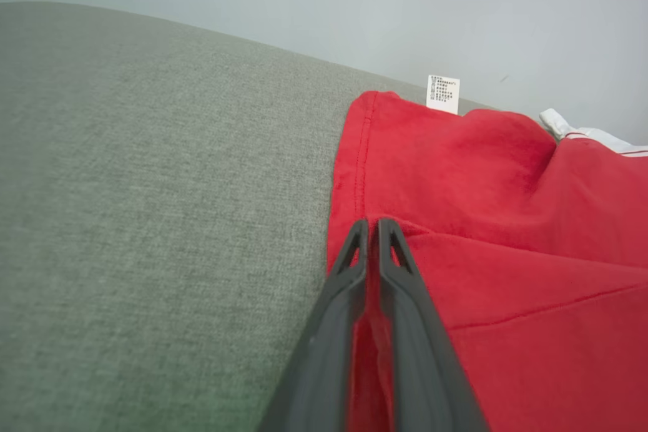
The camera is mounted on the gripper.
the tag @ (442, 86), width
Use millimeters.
24 mm
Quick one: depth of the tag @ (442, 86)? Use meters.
0.221 m
